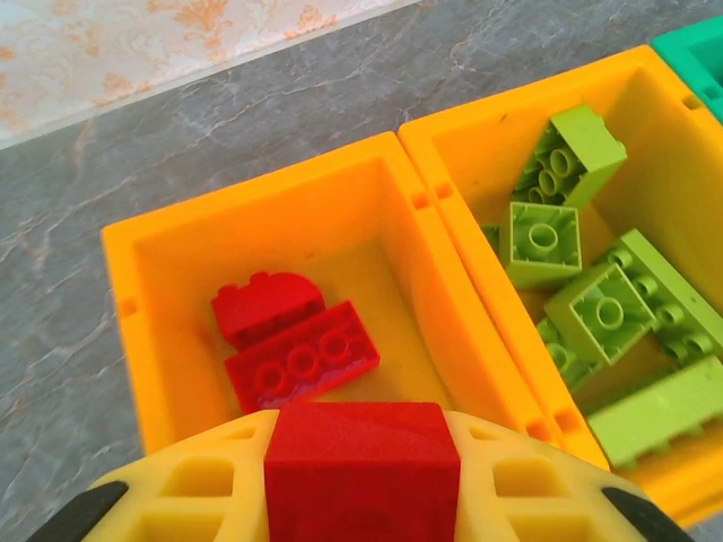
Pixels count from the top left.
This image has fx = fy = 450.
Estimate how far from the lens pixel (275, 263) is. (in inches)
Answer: 8.4 inches
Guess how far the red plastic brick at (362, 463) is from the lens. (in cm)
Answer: 5.8 centimeters
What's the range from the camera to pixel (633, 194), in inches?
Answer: 8.5 inches
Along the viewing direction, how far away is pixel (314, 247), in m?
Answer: 0.216 meters
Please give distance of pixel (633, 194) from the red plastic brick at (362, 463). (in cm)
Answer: 21.8 centimeters
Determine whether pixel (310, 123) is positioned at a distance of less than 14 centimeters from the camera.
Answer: no
